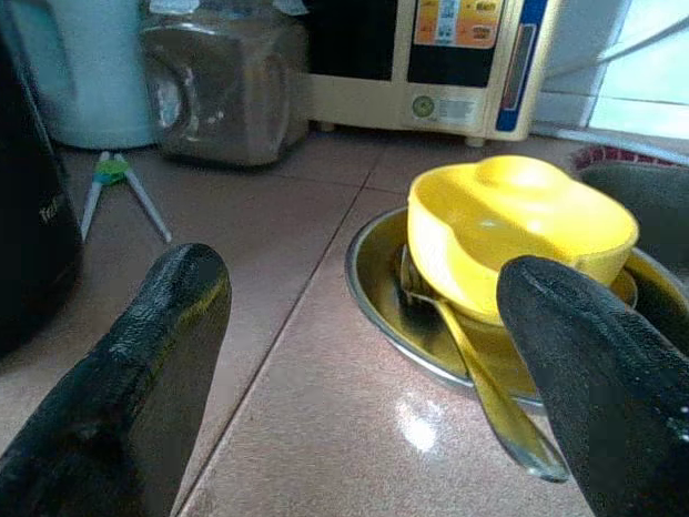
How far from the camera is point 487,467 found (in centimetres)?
16.2

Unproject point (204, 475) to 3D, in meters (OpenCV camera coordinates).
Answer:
(-0.050, 0.077, 0.157)

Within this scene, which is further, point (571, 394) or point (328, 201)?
point (328, 201)

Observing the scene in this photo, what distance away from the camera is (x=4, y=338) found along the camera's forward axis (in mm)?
190

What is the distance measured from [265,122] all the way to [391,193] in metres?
0.11

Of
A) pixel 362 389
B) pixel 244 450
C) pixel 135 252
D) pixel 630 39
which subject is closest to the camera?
pixel 244 450

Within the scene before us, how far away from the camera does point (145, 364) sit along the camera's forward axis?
63 mm

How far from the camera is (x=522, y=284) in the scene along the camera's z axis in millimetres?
94

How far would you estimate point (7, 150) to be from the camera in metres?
0.18

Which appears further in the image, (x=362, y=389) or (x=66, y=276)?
(x=66, y=276)

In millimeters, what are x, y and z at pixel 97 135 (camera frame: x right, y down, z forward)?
(-213, -106, 381)

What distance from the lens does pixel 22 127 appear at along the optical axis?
7.42 inches

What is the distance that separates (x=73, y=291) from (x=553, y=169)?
0.28 m

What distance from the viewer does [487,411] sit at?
0.468 ft

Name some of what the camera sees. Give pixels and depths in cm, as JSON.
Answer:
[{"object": "bowl", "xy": [518, 222], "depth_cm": 26.3}]

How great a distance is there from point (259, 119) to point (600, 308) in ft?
1.03

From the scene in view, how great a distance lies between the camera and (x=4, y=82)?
18.1cm

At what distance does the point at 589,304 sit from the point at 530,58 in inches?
14.32
